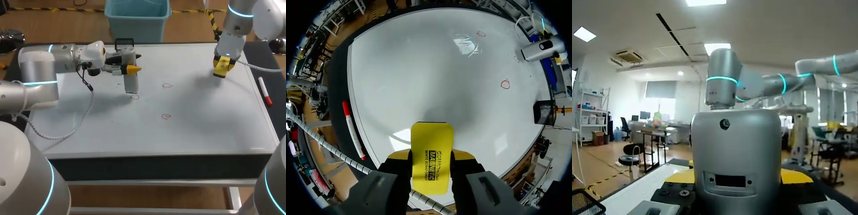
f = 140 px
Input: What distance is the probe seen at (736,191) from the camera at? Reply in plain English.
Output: Approximately 0.06 m.
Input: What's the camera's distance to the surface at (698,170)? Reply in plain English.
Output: It's roughly 0.07 m from the lens.
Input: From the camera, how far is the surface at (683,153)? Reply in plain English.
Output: About 3.90 m.
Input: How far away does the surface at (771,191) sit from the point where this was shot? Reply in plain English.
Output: Around 0.06 m.
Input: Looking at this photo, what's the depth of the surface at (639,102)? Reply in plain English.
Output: The surface at (639,102) sits about 5.35 m away.
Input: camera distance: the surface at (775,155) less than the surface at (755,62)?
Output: Yep.
